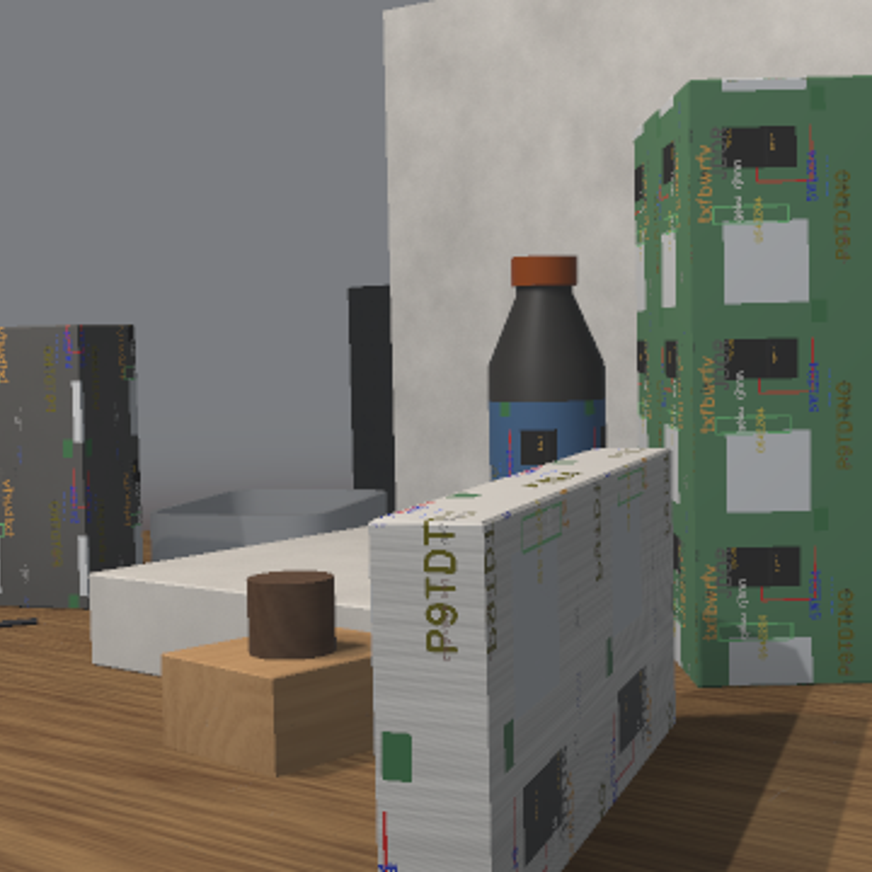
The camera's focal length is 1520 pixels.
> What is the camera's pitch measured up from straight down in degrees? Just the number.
86
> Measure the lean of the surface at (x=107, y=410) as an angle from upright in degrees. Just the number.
0
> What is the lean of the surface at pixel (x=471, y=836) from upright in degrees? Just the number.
0
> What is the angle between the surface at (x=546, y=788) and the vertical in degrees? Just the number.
0
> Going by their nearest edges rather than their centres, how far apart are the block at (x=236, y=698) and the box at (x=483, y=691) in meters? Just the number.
0.048
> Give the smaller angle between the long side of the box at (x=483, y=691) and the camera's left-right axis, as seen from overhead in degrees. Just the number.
70
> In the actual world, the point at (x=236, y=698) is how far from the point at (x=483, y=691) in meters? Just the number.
0.164
